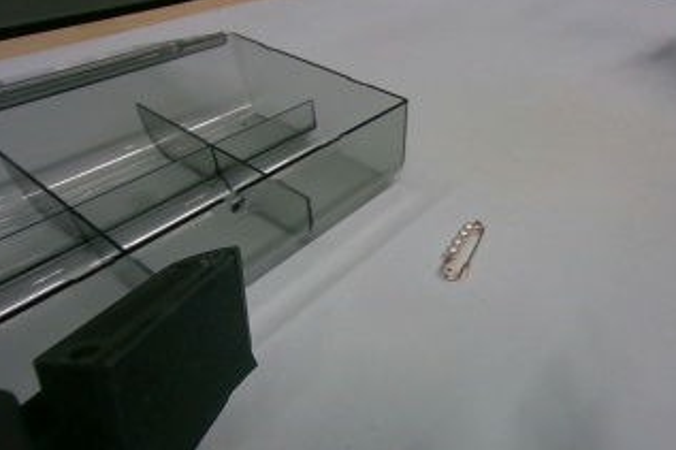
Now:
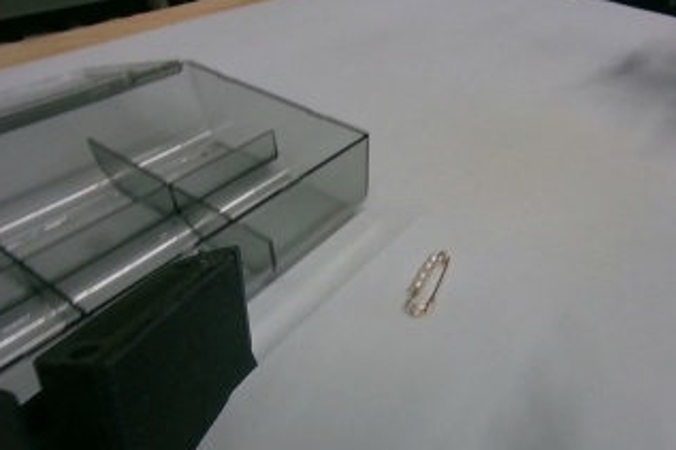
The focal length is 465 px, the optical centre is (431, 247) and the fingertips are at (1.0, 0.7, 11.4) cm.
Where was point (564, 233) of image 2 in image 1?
[600, 208]
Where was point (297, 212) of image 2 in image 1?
[333, 176]
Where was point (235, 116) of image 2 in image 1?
[276, 88]
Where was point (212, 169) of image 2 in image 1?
[252, 134]
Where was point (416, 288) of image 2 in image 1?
[451, 254]
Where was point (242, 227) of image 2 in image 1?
[281, 184]
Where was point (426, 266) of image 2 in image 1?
[462, 233]
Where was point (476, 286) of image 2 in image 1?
[511, 255]
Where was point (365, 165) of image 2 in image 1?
[403, 130]
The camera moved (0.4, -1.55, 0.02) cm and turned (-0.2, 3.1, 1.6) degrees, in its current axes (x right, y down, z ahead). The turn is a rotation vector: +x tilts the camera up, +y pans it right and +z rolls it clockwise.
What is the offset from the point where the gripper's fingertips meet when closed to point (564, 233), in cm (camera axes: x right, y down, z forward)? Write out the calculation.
Match in image 1: (600, 208)
Lens distortion: small
With the camera's turn undone = (600, 208) rotated by (0.2, -3.1, -1.6) degrees = (571, 203)
Shift in y = 203 − 233 = -30 px
Pixels from centre = 203 − 247 = -44 px
Depth = (focal length × move down − pixels from centre × move ahead) / shift = (465 × (-1.55) − (-44) × 0.02) / (-30) = (-720.75 − (-0.88)) / (-30) = -719.87 / (-30) = 24.0 cm
Right of the camera = (x − centre x) × depth / focal length = (564 − 431) × 24.0 / 465 = 6.9 cm
Down from the camera = (y − centre y) × depth / focal length = (233 − 247) × 24.0 / 465 = -0.7 cm
From the fingertips = (right, down, depth) − fingertips = (6.9, -0.7, 24.0) − (1.0, 0.7, 11.4) = (5.9, -1.4, 12.6) cm
If I closed now, would that point be between the fingertips? no
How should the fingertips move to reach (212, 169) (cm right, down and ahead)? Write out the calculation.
Match in image 1: (252, 134)
Lens distortion: small
With the camera's turn undone = (252, 134) rotated by (0.2, -3.1, -1.6) degrees = (219, 135)
Shift in y = 135 − 169 = -34 px
Pixels from centre = 135 − 247 = -112 px
Depth = (focal length × move down − pixels from centre × move ahead) / shift = (465 × (-1.55) − (-112) × 0.02) / (-34) = (-720.75 − (-2.24)) / (-34) = -718.51 / (-34) = 21.1 cm
Right of the camera = (x − centre x) × depth / focal length = (212 − 431) × 21.1 / 465 = -9.9 cm
Down from the camera = (y − centre y) × depth / focal length = (169 − 247) × 21.1 / 465 = -3.5 cm
From the fingertips = (right, down, depth) − fingertips = (-9.9, -3.5, 21.1) − (1.0, 0.7, 11.4) = (-10.9, -4.2, 9.7) cm
If I closed now, would that point be between the fingertips? no
